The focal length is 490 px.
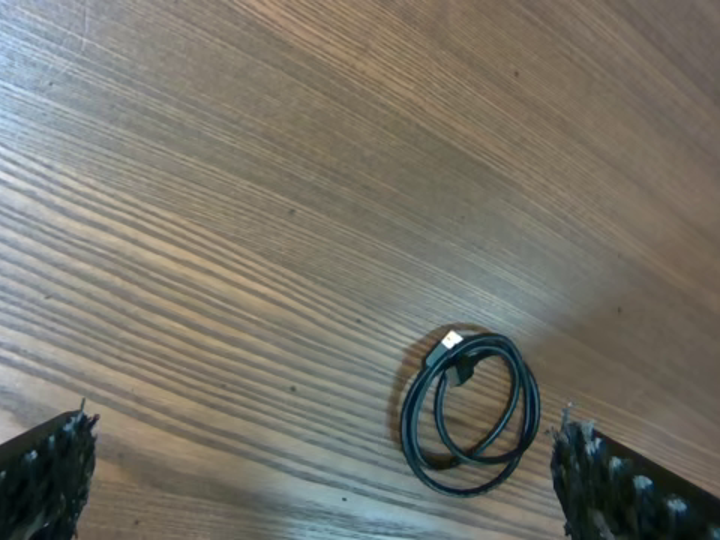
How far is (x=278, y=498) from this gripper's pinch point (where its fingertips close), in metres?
0.244

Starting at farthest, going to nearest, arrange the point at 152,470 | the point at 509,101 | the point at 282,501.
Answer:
the point at 509,101, the point at 282,501, the point at 152,470

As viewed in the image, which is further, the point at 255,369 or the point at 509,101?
the point at 509,101

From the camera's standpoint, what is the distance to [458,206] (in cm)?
33.6

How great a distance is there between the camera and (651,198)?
41.1 cm

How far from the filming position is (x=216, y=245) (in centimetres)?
27.3

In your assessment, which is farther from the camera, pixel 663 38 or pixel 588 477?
pixel 663 38

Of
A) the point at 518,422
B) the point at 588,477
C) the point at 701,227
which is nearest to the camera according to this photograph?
the point at 588,477

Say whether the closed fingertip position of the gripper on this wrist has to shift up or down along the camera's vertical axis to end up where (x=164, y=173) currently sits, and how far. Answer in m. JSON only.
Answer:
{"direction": "up", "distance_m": 0.087}

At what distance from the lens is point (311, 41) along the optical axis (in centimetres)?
28.3

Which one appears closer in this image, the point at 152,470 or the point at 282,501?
the point at 152,470

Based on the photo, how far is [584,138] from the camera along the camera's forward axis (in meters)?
0.375

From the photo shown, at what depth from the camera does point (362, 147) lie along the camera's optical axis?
0.994 feet

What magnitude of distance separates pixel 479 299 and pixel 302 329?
0.432 feet

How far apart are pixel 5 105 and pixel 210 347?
0.161 meters

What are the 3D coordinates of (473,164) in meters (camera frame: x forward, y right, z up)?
(0.338, 0.077, 0.072)

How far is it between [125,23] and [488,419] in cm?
34.5

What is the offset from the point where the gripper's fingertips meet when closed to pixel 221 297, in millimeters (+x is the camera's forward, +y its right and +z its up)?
(183, -74, 18)

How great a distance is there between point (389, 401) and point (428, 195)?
14.0 cm

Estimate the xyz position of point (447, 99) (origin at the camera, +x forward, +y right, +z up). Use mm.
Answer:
(324, 57, 112)

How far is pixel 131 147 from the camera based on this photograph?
25.0 cm

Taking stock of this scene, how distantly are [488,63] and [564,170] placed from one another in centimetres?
10.0

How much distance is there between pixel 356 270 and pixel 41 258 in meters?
0.176

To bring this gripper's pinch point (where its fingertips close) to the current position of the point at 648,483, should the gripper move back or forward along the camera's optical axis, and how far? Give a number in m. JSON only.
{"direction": "back", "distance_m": 0.023}

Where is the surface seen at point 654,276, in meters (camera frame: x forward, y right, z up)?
(0.423, 0.248, -0.006)

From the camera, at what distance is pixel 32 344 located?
24.1 cm

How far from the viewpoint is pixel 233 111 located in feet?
0.884
